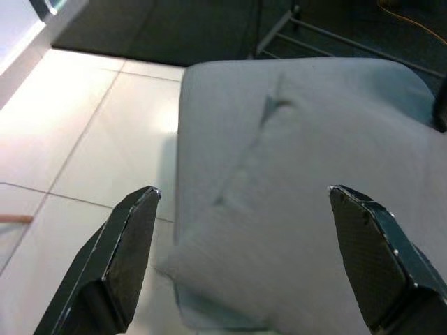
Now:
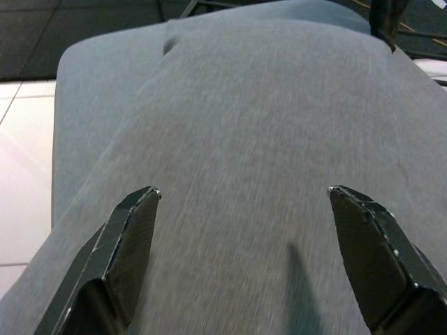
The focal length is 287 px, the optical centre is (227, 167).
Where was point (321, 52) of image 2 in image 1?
[380, 153]
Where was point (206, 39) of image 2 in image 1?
[306, 121]
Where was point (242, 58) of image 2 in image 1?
[327, 146]
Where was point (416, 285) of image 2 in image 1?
on the gripper
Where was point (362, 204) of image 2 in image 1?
on the gripper
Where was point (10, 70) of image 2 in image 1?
[119, 47]
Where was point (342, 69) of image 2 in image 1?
[391, 170]
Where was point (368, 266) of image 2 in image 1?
on the gripper
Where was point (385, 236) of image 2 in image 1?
on the gripper
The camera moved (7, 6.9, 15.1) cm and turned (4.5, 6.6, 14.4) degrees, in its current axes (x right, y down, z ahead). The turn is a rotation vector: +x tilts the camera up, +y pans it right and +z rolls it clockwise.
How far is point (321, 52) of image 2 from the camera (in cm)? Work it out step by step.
Match in image 1: (380, 153)
Lens distortion: small
Corrected for the turn = (380, 153) rotated by (-4.5, -6.6, -14.4) degrees = (335, 144)
Shift in y = 144 - 52 = 92 px
Pixels from centre = 144 - 167 = -23 px
Depth = (focal length * move down - pixels from centre * move ahead) / shift = (287 * 6.9 - (-23) * 15.1) / 92 = (1980.3 - (-347.3)) / 92 = 2327.6 / 92 = 25.3 cm
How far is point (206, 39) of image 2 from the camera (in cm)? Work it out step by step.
Match in image 1: (306, 121)
Lens distortion: small
Corrected for the turn = (306, 121) rotated by (-4.5, -6.6, -14.4) degrees = (260, 131)
Shift in y = 131 - 39 = 92 px
Pixels from centre = 131 - 167 = -36 px
Depth = (focal length * move down - pixels from centre * move ahead) / shift = (287 * 6.9 - (-36) * 15.1) / 92 = (1980.3 - (-543.6)) / 92 = 2523.9 / 92 = 27.4 cm
